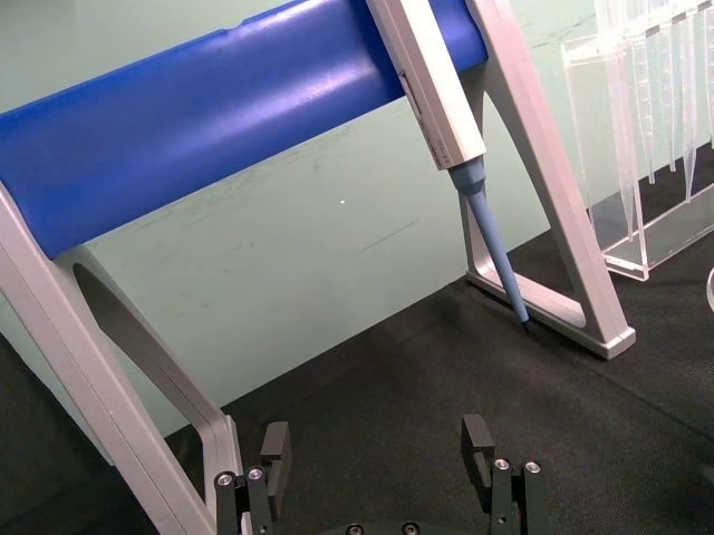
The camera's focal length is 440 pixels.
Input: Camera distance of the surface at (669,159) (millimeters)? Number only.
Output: 444
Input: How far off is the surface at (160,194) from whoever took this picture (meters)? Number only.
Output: 0.227
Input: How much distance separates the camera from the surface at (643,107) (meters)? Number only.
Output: 0.366
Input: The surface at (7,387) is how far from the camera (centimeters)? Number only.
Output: 57.0
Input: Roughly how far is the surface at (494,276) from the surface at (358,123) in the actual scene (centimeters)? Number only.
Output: 39.3
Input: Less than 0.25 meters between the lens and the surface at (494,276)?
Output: No
